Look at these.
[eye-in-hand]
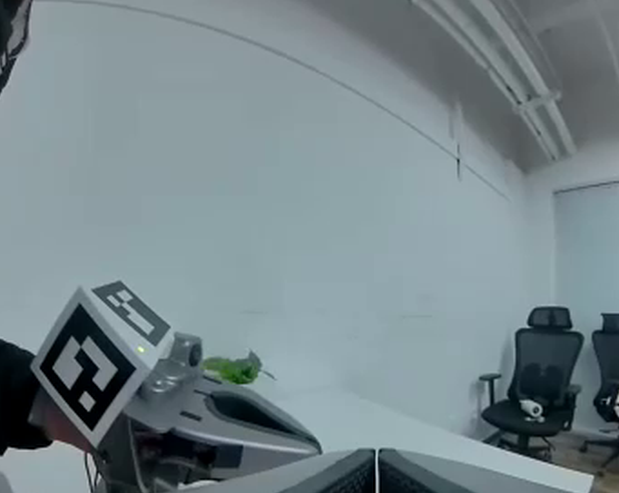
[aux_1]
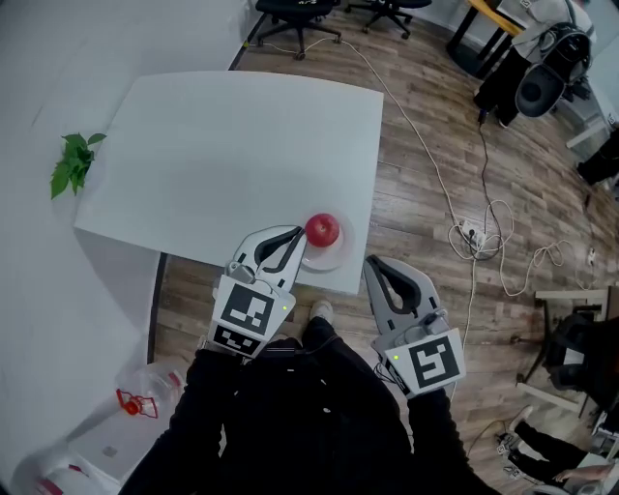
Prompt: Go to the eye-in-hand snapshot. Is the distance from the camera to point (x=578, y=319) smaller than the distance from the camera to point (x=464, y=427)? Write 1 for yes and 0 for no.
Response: 0

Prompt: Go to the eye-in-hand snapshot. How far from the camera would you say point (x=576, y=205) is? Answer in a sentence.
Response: The camera is 6.0 feet from point (x=576, y=205).

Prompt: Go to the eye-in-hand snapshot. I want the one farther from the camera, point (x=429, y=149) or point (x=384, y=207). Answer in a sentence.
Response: Point (x=429, y=149), it's more distant.

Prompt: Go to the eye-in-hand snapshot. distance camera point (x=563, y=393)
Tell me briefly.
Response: Maybe 3.7 feet.

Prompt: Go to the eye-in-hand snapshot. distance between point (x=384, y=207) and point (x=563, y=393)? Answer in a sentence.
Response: I'd say 5.7 feet.

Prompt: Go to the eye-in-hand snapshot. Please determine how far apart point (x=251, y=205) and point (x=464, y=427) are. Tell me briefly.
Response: Estimated: 5.9 feet.

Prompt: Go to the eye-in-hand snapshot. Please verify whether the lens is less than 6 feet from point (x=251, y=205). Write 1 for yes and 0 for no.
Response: 1

